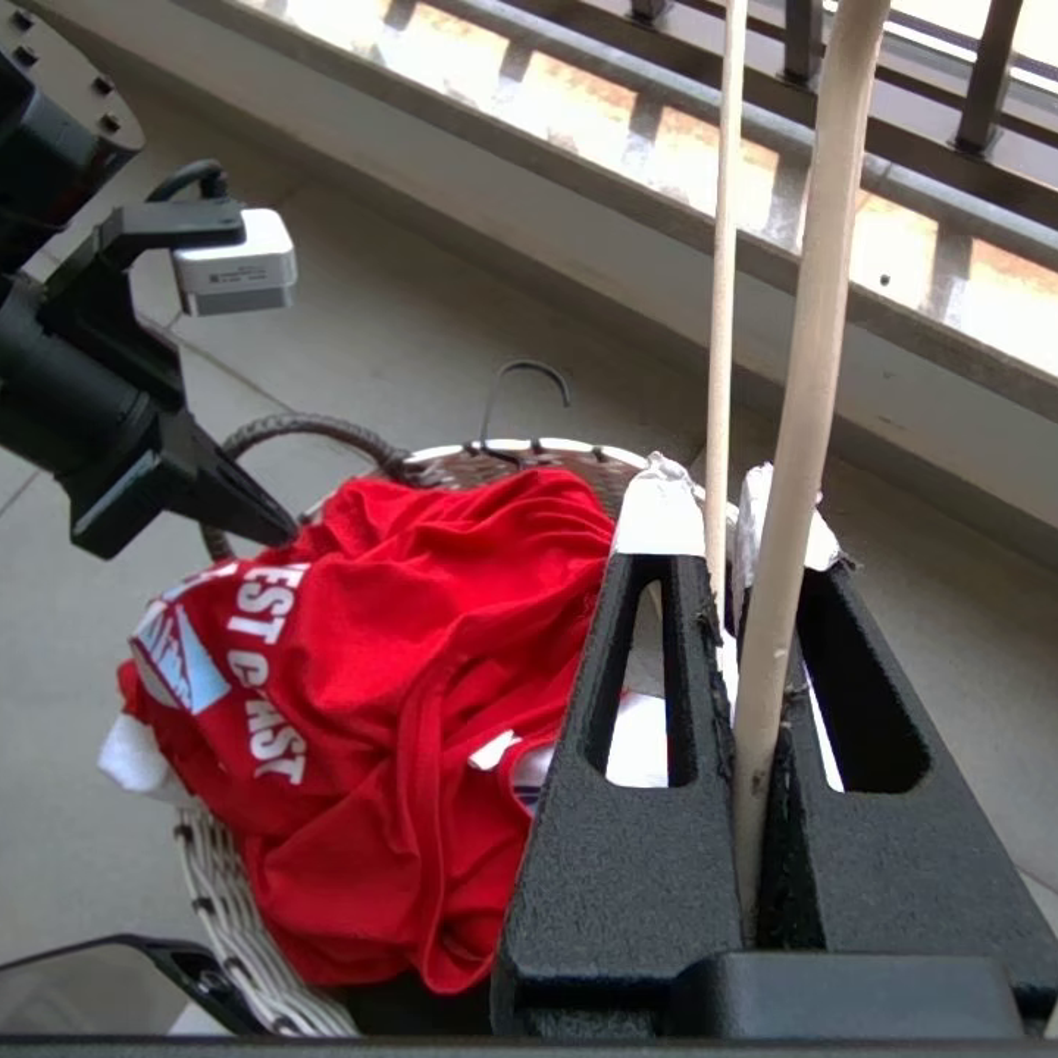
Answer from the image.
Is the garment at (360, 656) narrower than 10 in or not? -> yes
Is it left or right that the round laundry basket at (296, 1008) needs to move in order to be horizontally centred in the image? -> right
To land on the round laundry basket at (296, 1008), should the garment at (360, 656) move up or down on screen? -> down
